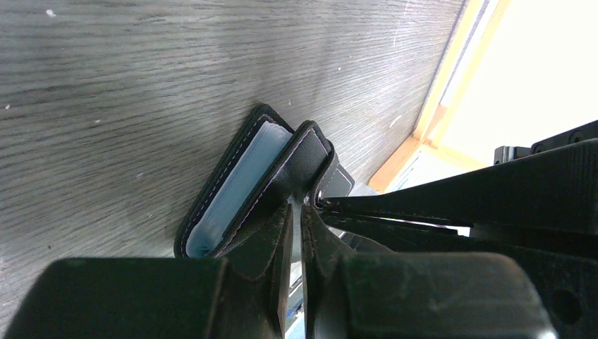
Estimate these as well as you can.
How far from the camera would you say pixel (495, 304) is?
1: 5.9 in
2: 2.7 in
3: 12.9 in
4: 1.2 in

4

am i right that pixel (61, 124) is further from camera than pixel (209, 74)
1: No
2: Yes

1

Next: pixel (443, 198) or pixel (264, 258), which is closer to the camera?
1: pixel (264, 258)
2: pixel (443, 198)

1

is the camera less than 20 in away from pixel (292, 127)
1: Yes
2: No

1

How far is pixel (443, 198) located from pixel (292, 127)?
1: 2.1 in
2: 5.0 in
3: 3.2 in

3

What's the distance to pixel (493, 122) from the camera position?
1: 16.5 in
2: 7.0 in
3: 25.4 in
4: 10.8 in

1

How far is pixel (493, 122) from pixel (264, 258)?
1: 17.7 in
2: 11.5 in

1

